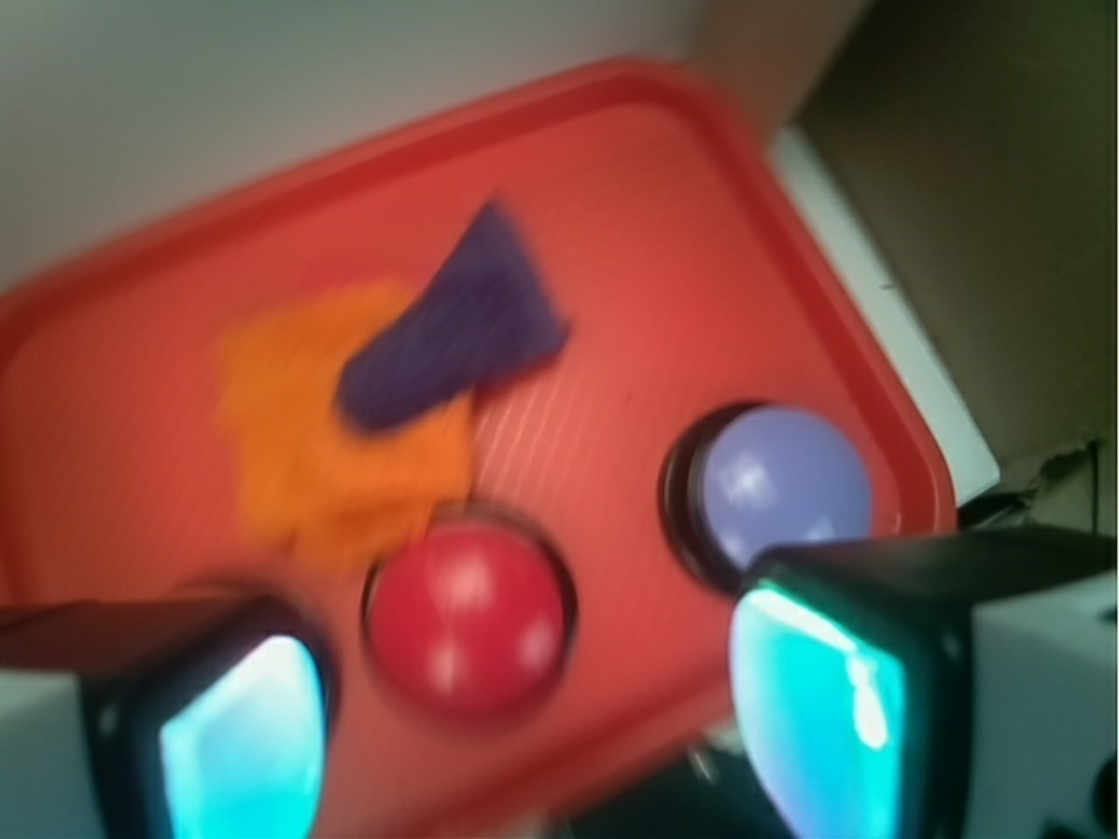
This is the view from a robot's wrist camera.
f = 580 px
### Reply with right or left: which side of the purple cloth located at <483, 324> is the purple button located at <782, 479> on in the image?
right

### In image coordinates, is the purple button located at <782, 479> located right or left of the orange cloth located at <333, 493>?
right

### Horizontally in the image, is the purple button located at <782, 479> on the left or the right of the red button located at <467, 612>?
right

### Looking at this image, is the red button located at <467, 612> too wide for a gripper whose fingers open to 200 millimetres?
nope

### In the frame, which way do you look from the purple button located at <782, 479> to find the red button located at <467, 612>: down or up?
down

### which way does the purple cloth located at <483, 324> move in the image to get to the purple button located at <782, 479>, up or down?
down

